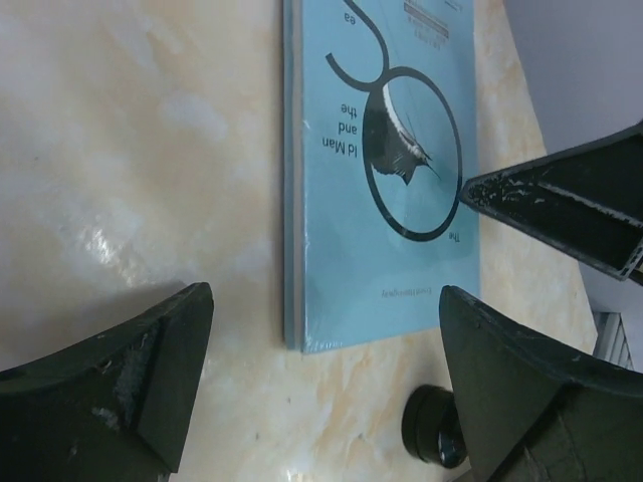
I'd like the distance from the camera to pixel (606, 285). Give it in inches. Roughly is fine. The depth is 20 inches.
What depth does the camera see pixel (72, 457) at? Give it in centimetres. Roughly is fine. Estimated at 7 centimetres.
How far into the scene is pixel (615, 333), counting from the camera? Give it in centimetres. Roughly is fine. I'd estimate 53 centimetres.
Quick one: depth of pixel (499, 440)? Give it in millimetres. Estimated at 95 millimetres.
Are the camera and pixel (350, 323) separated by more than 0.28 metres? no
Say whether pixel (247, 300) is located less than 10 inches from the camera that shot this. yes
